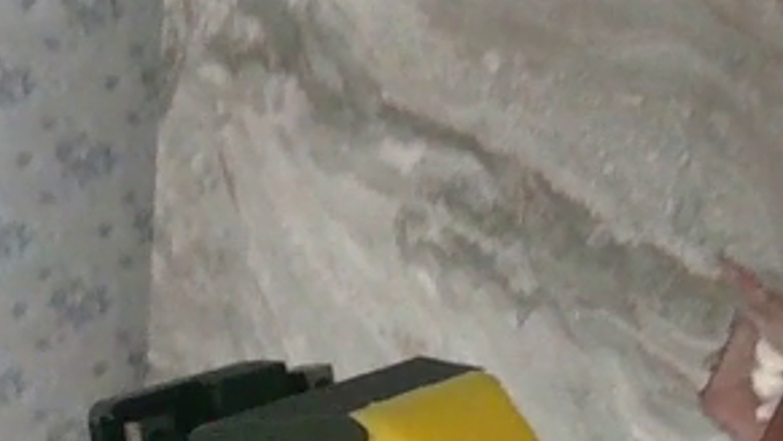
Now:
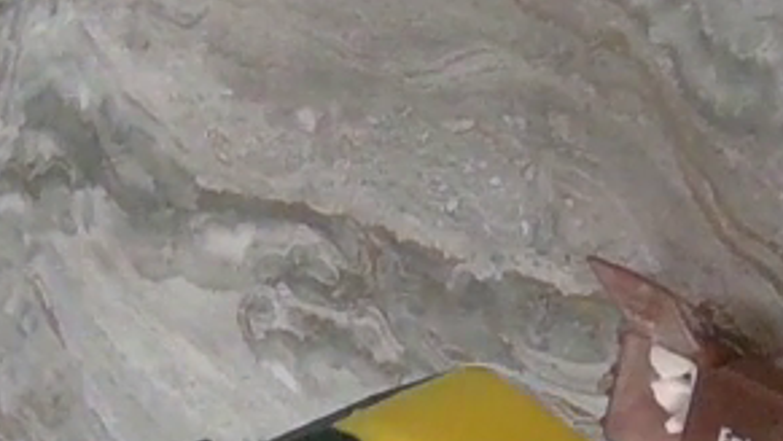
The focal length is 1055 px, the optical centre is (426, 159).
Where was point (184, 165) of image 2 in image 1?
[372, 76]
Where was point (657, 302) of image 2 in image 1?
[771, 303]
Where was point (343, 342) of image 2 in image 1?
[484, 266]
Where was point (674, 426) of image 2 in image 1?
[763, 413]
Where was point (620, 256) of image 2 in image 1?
[749, 251]
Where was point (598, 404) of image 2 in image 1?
[701, 377]
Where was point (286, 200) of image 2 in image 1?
[458, 129]
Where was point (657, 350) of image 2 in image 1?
[763, 344]
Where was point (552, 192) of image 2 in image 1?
[701, 180]
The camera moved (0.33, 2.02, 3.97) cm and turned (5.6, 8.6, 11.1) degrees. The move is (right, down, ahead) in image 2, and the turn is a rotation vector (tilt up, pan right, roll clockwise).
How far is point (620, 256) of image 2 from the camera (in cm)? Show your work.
Same point in image 1: (749, 251)
Lens distortion: small
Without the rotation = (749, 251) rotated by (-5.6, -8.6, -11.1) degrees = (607, 303)
Disparity in y = 303 - 256 = 47 px
Pixels from centre = 303 - 159 = 144 px
Depth = (focal length * move down - pixels from centre * move ahead) / disparity = (1055 * 2.02 - 144 * 3.97) / 47 = (2131.1 - 571.68) / 47 = 1559.42 / 47 = 33.2 cm
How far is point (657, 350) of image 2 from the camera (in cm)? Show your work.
Same point in image 1: (763, 344)
Lens distortion: small
Without the rotation = (763, 344) rotated by (-5.6, -8.6, -11.1) degrees = (639, 390)
Disparity in y = 390 - 350 = 40 px
Pixels from centre = 390 - 159 = 231 px
Depth = (focal length * move down - pixels from centre * move ahead) / disparity = (1055 * 2.02 - 231 * 3.97) / 40 = (2131.1 - 917.07) / 40 = 1214.03 / 40 = 30.4 cm
